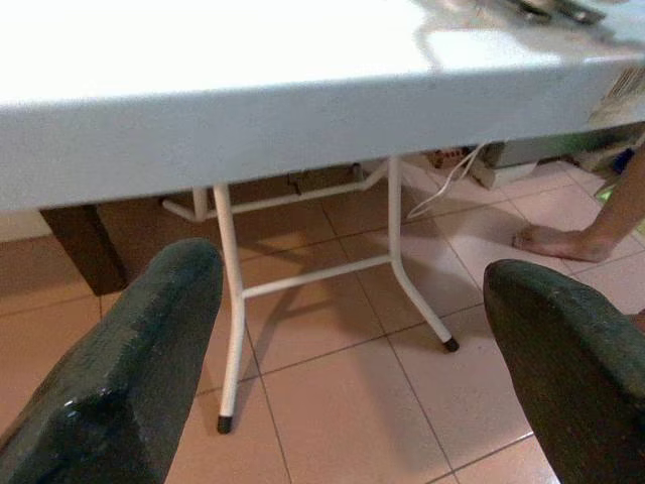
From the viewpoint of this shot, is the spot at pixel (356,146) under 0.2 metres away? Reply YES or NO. YES
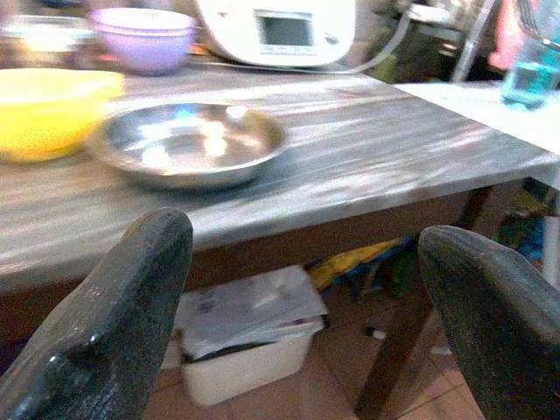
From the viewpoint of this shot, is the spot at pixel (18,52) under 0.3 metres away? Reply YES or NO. NO
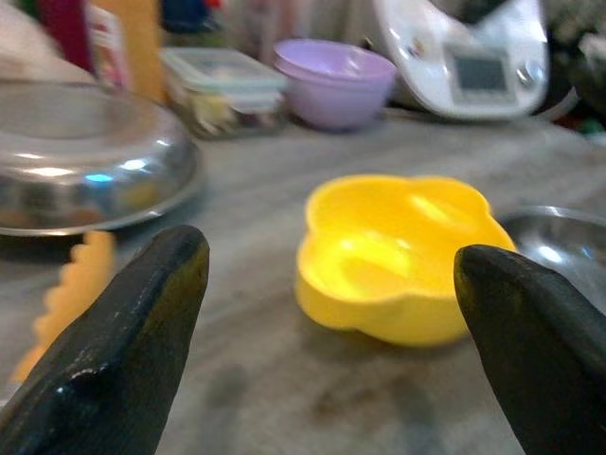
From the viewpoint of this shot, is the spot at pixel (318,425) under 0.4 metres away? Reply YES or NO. YES
